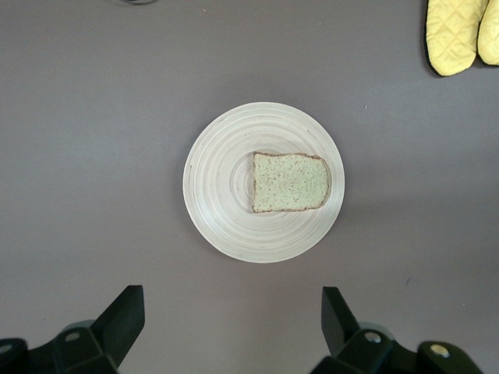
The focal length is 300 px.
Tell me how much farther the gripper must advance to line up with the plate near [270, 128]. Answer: 42.2 centimeters
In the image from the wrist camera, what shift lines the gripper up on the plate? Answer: right 4.5 centimeters; up 14.4 centimeters
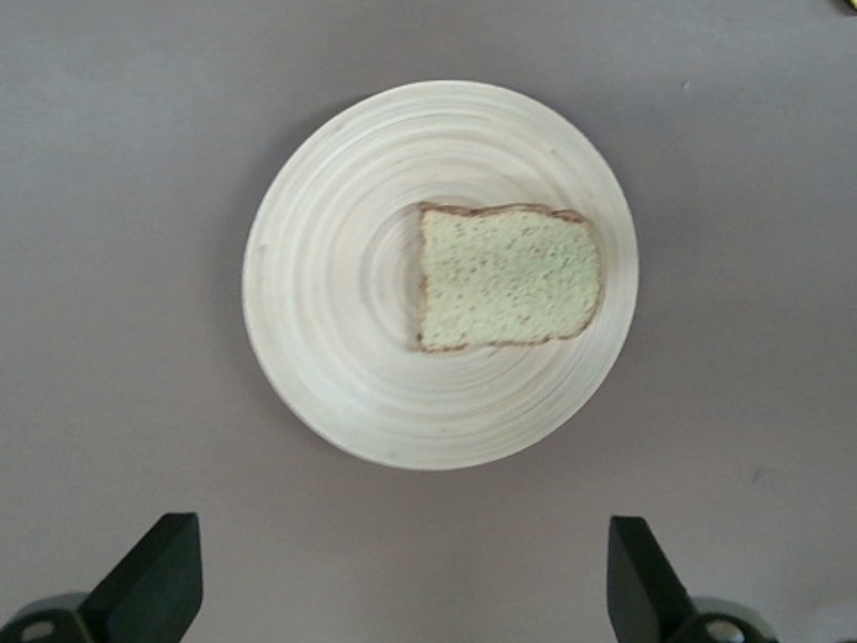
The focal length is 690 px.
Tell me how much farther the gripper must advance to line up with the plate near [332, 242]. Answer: 37.1 centimeters
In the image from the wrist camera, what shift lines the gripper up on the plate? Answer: left 7.8 centimeters; up 7.1 centimeters
